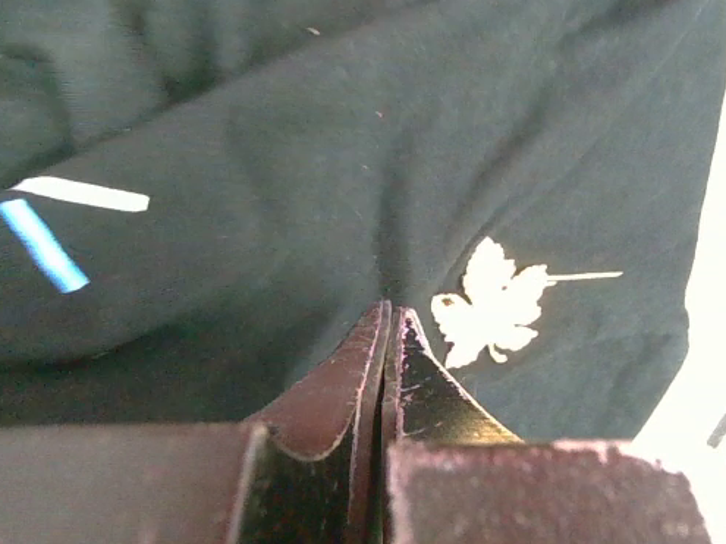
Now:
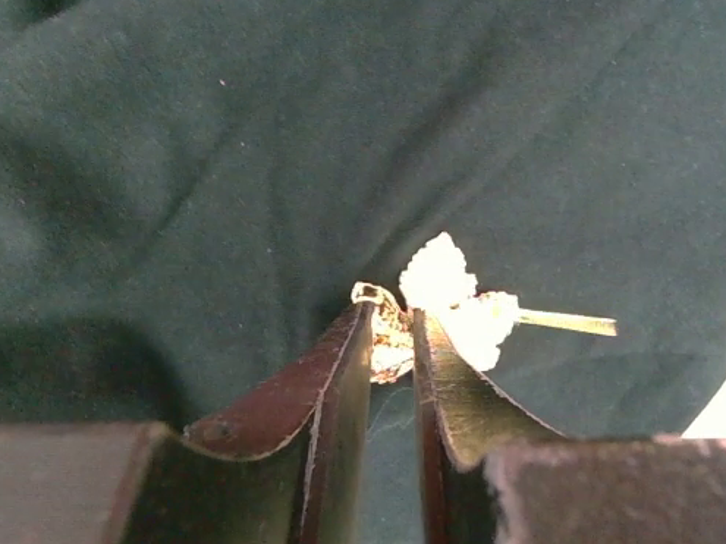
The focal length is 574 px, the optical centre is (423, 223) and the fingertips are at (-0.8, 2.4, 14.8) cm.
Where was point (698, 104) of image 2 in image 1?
[663, 148]
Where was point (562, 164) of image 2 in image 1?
[578, 190]
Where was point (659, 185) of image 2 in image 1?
[638, 206]
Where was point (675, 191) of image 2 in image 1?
[647, 210]
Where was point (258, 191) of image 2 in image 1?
[372, 207]
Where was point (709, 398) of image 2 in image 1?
[677, 371]
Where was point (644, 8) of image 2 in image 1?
[641, 79]
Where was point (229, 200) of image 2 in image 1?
[350, 213]
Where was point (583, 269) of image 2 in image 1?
[593, 268]
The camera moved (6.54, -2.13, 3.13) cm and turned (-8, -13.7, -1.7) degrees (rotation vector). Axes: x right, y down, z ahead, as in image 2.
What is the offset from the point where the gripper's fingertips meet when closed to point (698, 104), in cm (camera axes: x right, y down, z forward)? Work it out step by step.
Match in image 1: (663, 148)
Lens distortion: small
Without the rotation = (663, 148) rotated by (8, 13.7, 1.7) degrees = (861, 57)
Disparity in x = 861 - 698 = 163 px
Pixels from centre = 861 - 423 = 438 px
Depth = (focal length * move right - pixels from centre * move ahead) / disparity = (574 * 6.54 - 438 * 3.13) / 163 = (3753.96 - 1370.94) / 163 = 2383.02 / 163 = 14.6 cm
Right of the camera = (x - centre x) * depth / focal length = (698 - 423) * 14.6 / 574 = 7.0 cm
Down from the camera = (y - centre y) * depth / focal length = (104 - 223) * 14.6 / 574 = -3.0 cm
From the fingertips = (right, down, depth) - fingertips = (7.0, -3.0, 14.6) - (-0.8, 2.4, 14.8) = (7.8, -5.4, -0.2) cm
Is that point where the fingertips would close? no
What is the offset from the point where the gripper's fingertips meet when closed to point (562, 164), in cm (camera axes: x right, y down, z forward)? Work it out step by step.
Match in image 1: (578, 190)
Lens distortion: small
Without the rotation = (578, 190) rotated by (8, 13.7, 1.7) degrees = (746, 108)
Disparity in x = 746 - 562 = 184 px
Pixels from centre = 746 - 423 = 323 px
Depth = (focal length * move right - pixels from centre * move ahead) / disparity = (574 * 6.54 - 323 * 3.13) / 184 = (3753.96 - 1010.99) / 184 = 2742.97 / 184 = 14.9 cm
Right of the camera = (x - centre x) * depth / focal length = (562 - 423) * 14.9 / 574 = 3.6 cm
Down from the camera = (y - centre y) * depth / focal length = (164 - 223) * 14.9 / 574 = -1.5 cm
From the fingertips = (right, down, depth) - fingertips = (3.6, -1.5, 14.9) - (-0.8, 2.4, 14.8) = (4.4, -3.9, 0.1) cm
Is that point where the fingertips would close? no
